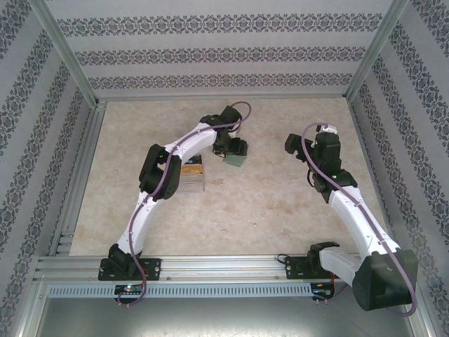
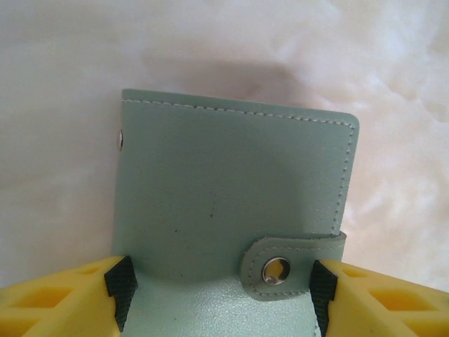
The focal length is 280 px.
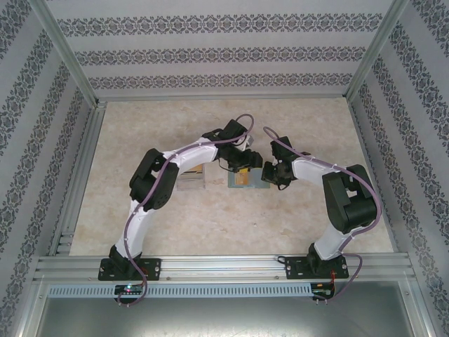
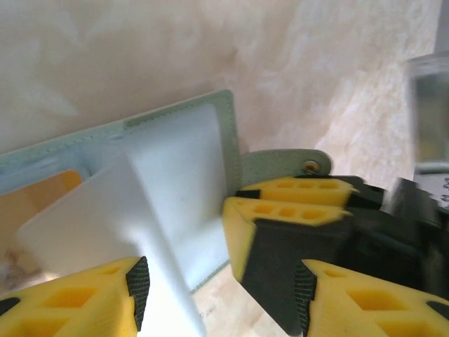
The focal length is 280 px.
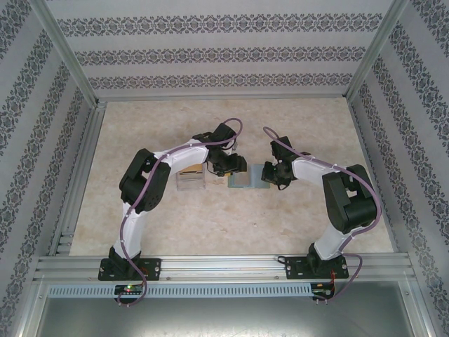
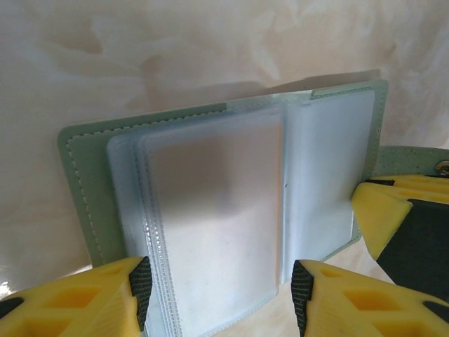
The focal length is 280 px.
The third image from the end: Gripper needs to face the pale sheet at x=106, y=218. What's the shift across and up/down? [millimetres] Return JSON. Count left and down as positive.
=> {"left_mm": 47, "down_mm": -6}
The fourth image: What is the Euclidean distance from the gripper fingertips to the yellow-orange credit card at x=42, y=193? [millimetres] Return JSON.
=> {"result_mm": 68}
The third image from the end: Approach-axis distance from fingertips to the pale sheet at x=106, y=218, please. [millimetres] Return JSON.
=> {"result_mm": 22}
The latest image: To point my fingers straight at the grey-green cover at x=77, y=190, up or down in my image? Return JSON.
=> {"result": "up"}
